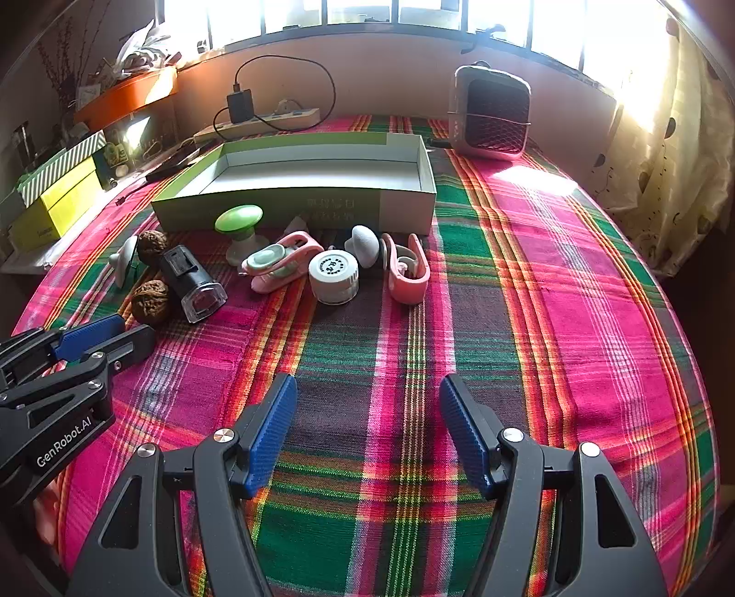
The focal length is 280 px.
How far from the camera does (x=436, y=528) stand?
0.084m

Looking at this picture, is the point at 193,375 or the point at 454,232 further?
the point at 454,232

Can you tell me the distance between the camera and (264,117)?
1.414 ft

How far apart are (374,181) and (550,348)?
21.2 centimetres

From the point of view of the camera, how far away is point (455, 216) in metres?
0.216

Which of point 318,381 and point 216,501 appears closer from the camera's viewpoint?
point 216,501

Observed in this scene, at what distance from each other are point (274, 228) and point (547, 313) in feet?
0.665

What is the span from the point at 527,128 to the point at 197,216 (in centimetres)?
41.0

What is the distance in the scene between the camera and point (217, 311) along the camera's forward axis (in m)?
0.155

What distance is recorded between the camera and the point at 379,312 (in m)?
0.154

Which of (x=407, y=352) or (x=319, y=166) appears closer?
(x=407, y=352)

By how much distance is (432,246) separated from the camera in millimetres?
189

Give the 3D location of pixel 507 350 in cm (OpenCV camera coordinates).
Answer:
(7.6, 2.3, 13.7)

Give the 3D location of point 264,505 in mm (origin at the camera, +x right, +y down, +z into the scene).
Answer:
(-41, 80, 89)

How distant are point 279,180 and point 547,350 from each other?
27.9cm

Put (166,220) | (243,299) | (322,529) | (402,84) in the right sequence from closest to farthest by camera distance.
1. (322,529)
2. (243,299)
3. (166,220)
4. (402,84)

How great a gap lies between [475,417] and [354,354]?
70 mm

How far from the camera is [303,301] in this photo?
0.159 m

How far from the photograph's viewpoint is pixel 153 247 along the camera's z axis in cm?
16.9

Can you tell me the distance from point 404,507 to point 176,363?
13.6 centimetres

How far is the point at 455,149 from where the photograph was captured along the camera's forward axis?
0.328 meters

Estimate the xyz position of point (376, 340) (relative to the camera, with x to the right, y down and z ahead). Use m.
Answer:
(0.005, 0.017, 0.143)

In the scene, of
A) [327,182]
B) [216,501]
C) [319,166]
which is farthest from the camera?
[319,166]
